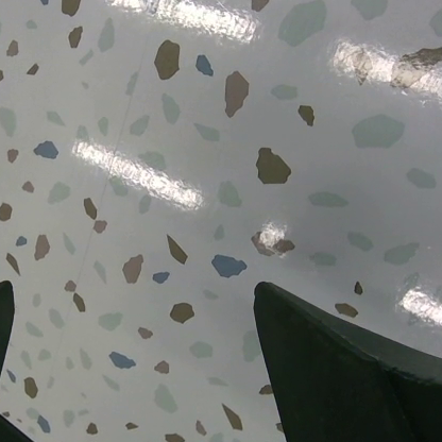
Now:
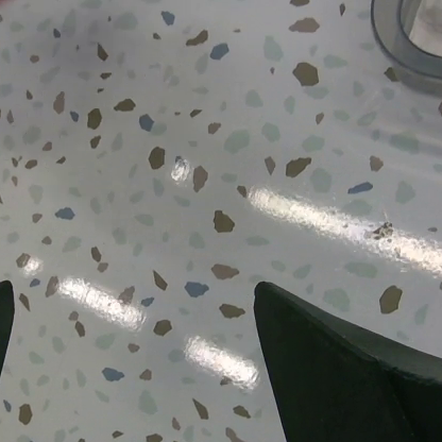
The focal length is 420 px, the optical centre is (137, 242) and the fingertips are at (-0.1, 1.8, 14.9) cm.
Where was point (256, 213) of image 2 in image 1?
[329, 154]
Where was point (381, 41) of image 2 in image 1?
out of view
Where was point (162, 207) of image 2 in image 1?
[177, 142]
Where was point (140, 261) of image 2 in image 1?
[149, 222]
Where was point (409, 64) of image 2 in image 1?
out of view
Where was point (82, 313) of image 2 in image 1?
[80, 284]
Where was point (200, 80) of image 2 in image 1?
out of view
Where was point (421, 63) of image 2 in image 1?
out of view
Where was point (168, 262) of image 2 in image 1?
[188, 226]
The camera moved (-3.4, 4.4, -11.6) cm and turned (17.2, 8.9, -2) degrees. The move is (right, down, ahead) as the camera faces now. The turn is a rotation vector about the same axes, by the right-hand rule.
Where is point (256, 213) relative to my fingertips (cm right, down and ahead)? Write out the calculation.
Same point in image 1: (329, 154)
Lens distortion: small
With the camera's turn undone = (329, 154) rotated by (-17.2, -8.9, 2) degrees = (253, 288)
Parallax in y = 288 − 213 = 75 px
Pixels from centre = 288 − 242 = 46 px
Depth = (focal length × move down − pixels from centre × move ahead) / parallax = (420 × 4.4 − 46 × (-11.6)) / 75 = (1848 − (-533.6)) / 75 = 2381.6 / 75 = 31.8 cm
Right of the camera = (x − centre x) × depth / focal length = (256 − 137) × 31.8 / 420 = 9.0 cm
Down from the camera = (y − centre y) × depth / focal length = (213 − 242) × 31.8 / 420 = -2.2 cm
Offset = (right, down, depth) − fingertips = (9.0, -2.2, 31.8) − (-0.1, 1.8, 14.9) = (9.1, -4.0, 16.9) cm
Between the fingers? no
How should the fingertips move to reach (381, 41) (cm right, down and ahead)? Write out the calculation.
Same point in image 1: out of view, so can't triangulate
Estimated depth ≈ 21.9 cm
Right of the camera ≈ 13.0 cm
Down from the camera ≈ -10.6 cm
Offset = (right, down, depth) − fingertips = (13.0, -10.6, 21.9) − (-0.1, 1.8, 14.9) = (13.1, -12.4, 7.0) cm
Between the fingers? no
